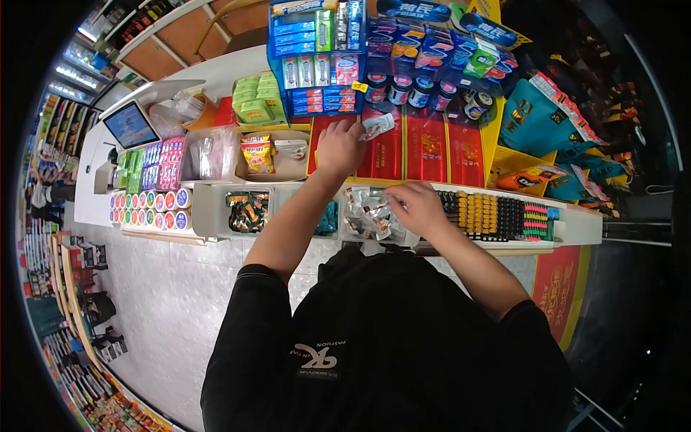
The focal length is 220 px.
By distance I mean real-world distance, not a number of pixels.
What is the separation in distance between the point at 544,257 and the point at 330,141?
1910 millimetres

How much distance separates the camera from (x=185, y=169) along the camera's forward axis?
50.9 centimetres

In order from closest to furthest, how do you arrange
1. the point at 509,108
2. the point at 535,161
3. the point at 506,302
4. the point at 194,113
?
the point at 506,302
the point at 509,108
the point at 194,113
the point at 535,161

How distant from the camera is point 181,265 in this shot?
52.33 inches

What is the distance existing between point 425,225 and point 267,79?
44.5 centimetres

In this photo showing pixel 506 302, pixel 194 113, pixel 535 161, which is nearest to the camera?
pixel 506 302

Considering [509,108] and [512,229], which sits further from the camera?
[512,229]

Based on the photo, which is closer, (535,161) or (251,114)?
(251,114)

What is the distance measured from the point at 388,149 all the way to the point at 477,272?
1.058 feet

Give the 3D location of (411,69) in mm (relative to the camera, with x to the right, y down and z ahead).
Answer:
(124, -334, 373)

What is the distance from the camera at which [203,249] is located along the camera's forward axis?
4.418 feet

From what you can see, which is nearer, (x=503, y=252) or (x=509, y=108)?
(x=509, y=108)

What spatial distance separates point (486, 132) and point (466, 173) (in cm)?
13.1

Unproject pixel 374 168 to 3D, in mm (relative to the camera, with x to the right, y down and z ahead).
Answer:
(45, -127, 474)

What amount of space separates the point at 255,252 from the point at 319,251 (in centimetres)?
106.2

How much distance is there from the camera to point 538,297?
1333 millimetres

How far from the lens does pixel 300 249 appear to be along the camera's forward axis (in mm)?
348

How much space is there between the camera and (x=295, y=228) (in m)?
0.327

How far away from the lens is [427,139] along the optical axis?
479 mm

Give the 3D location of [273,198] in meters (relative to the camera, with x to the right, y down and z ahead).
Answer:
(-0.231, -0.079, 0.601)

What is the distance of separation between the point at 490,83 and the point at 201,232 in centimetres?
86.3

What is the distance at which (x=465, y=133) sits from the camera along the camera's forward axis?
47.8 centimetres

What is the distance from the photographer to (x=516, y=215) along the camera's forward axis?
1.543 feet
